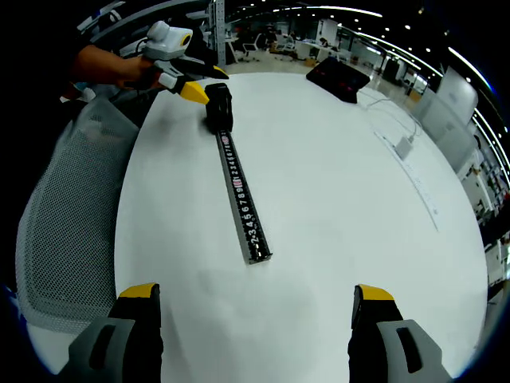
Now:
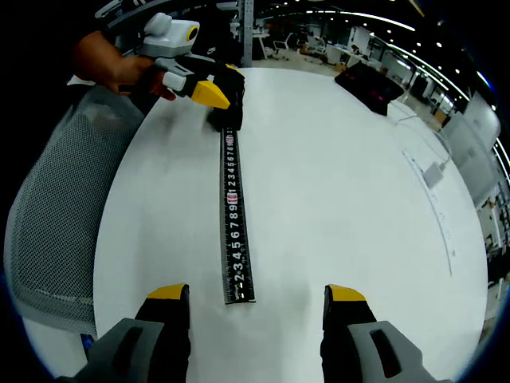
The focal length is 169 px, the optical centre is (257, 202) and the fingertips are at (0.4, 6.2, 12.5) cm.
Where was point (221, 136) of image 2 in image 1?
[217, 134]
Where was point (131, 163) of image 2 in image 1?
[137, 166]
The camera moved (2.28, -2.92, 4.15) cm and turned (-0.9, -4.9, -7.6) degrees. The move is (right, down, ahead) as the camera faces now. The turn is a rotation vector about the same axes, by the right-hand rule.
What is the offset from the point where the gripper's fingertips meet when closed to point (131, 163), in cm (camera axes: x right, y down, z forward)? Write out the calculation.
Same point in image 1: (137, 166)
Lens distortion: too large to triangulate
Depth by eye ≈ 22.1 cm
Right of the camera ≈ -21.0 cm
Down from the camera ≈ -6.5 cm
From the fingertips = (right, down, depth) − fingertips = (-21.0, -6.5, 22.1) − (0.4, 6.2, 12.5) = (-21.4, -12.7, 9.6) cm
Is that point where the fingertips would close? no
